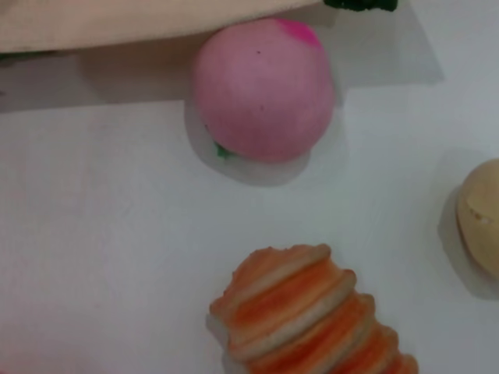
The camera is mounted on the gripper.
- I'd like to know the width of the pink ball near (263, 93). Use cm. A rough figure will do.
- Maybe 5 cm.
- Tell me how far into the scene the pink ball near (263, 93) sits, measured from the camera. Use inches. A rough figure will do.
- The pink ball near (263, 93) sits about 7 in away.
